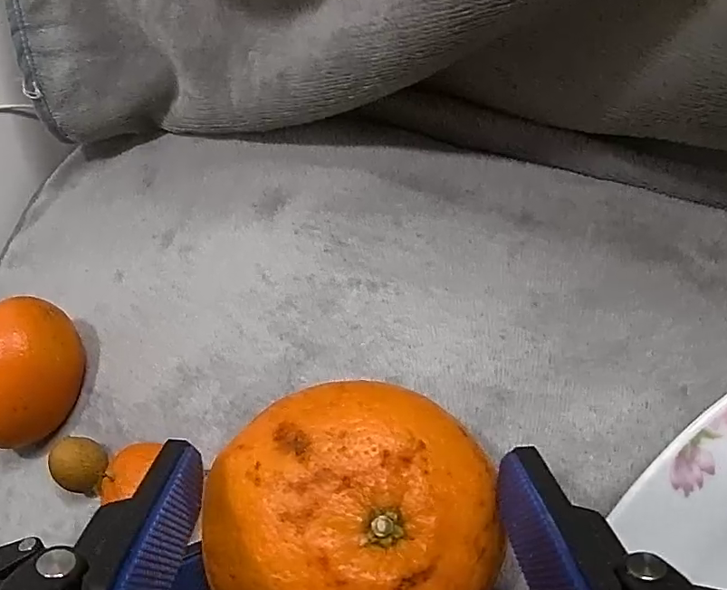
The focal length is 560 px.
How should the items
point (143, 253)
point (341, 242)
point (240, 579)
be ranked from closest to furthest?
1. point (240, 579)
2. point (341, 242)
3. point (143, 253)

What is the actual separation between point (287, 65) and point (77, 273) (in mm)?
170

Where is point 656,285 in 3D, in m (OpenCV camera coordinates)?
(0.088, -0.003, 0.152)

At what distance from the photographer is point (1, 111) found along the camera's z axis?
0.32 meters

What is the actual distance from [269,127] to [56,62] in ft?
0.49

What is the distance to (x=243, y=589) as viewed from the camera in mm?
105

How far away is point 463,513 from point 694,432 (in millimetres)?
54

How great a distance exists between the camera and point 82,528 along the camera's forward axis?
0.654ft

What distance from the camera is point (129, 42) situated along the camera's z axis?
259mm

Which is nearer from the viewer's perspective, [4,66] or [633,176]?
[633,176]

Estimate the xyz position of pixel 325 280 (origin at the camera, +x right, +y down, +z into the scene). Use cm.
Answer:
(-1.4, -0.6, 20.5)

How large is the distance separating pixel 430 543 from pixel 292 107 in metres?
0.18

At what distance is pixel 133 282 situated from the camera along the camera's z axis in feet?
0.84

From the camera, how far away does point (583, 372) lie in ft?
0.49

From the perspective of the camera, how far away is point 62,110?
28.8 cm

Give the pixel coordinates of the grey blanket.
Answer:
(340, 302)

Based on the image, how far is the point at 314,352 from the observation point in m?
0.19

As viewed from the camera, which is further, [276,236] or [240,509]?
[276,236]
